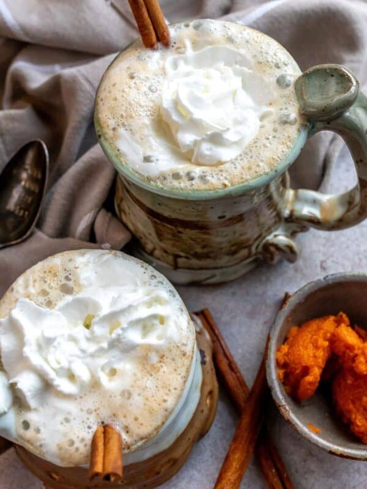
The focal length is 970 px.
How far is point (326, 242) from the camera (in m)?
0.535
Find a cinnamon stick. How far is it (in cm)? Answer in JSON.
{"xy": [106, 455], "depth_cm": 38.8}
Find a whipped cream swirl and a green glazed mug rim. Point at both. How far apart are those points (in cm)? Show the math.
Whipped cream swirl: at (213, 102), depth ~ 43.5 cm
Green glazed mug rim: at (202, 193), depth ~ 41.9 cm
Difference in the image plane ~ 4.2 cm
Depth difference = 43.5 - 41.9 = 1.6 cm
Distance = sqrt(difference in the image plane**2 + depth difference**2) = sqrt(4.2**2 + 1.6**2) = 4.5 cm
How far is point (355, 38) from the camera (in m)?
0.520
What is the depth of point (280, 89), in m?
0.441
